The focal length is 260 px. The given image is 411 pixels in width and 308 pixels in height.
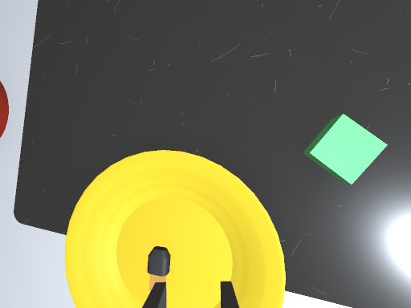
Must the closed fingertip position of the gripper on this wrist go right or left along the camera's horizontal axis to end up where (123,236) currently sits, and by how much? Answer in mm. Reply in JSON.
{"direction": "left", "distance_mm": 65}

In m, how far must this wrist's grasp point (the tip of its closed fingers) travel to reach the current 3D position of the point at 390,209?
0.150

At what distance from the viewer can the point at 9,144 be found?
264mm

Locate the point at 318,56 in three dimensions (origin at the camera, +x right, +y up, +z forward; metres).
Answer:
(0.086, 0.074, 0.197)

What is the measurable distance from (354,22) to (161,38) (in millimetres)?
151

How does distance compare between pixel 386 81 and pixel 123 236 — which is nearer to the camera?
pixel 386 81

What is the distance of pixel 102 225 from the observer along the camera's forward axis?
227mm

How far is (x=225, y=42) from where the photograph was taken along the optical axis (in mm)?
212

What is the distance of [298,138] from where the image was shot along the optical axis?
20.0 centimetres

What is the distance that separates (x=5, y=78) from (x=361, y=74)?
1.071 ft

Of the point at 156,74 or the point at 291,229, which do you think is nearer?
the point at 291,229

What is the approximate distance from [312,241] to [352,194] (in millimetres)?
46

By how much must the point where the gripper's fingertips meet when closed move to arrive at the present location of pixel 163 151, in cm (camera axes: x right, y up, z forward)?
(-2.6, 8.6, 5.1)

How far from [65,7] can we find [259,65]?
191mm

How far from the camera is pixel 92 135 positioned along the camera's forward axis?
0.788 ft

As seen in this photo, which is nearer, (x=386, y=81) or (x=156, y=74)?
(x=386, y=81)

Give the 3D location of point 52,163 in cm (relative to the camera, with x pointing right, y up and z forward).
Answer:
(-14.7, -0.9, 25.0)

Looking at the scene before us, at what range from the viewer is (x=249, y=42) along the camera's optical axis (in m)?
0.208

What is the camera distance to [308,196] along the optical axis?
199 mm

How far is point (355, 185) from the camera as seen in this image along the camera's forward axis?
19.2cm

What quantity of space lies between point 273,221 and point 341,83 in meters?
0.117

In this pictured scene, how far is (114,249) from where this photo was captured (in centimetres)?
23.1

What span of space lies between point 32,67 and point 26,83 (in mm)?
17

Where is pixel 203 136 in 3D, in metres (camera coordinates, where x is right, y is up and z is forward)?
(-0.002, 0.014, 0.217)
